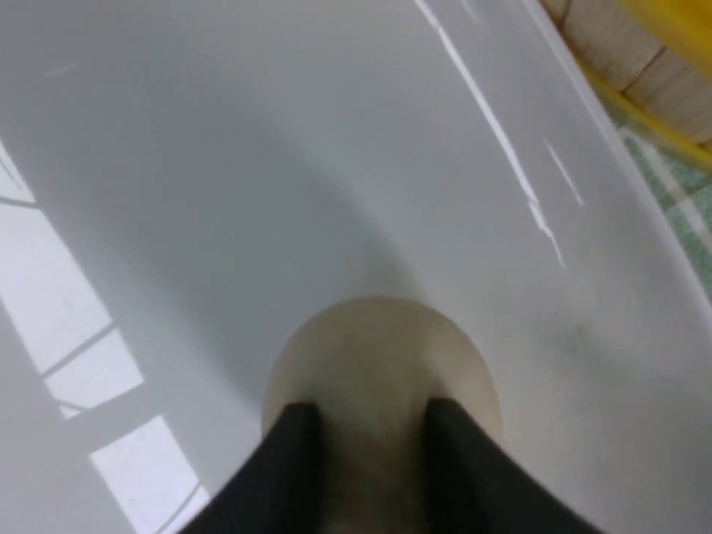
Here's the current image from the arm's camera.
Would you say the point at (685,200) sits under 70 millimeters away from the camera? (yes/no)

No.

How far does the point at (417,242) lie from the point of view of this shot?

Approx. 158 millimeters.

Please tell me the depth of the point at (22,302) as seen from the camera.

Approx. 181 millimeters.

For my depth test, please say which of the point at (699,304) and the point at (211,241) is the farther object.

The point at (211,241).

